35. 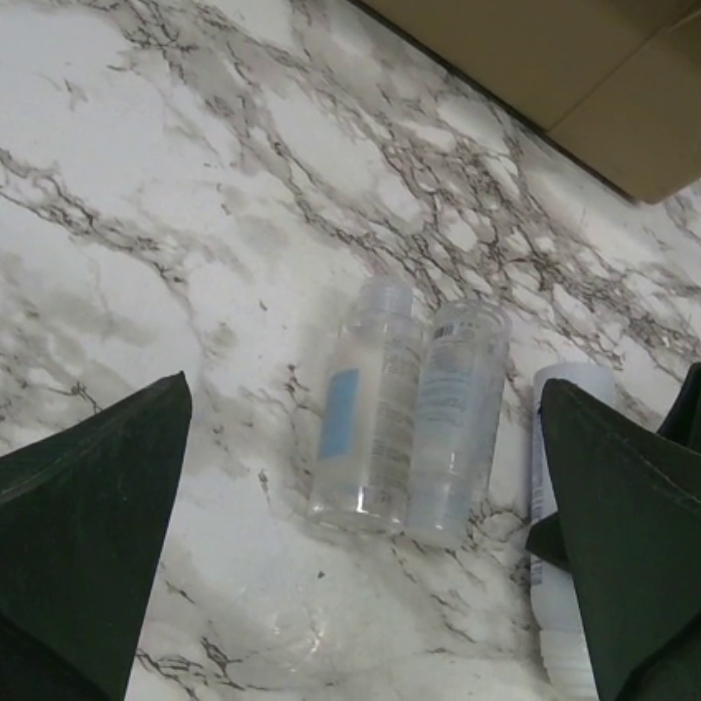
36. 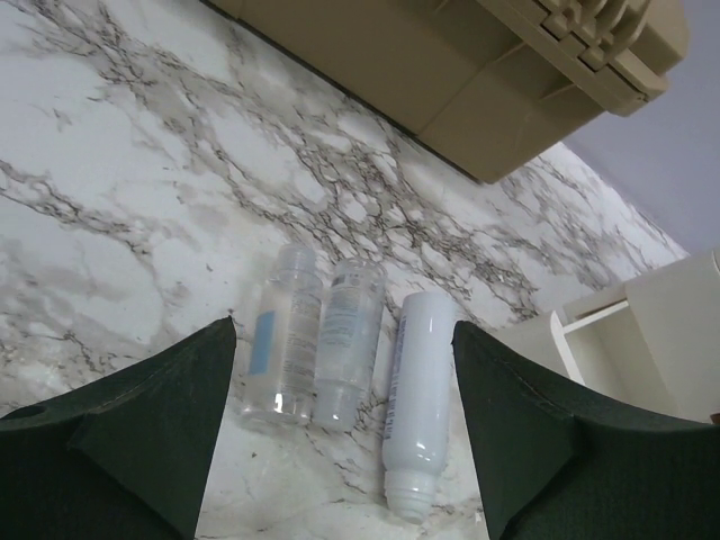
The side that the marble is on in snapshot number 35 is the left.
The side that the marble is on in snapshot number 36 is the left.
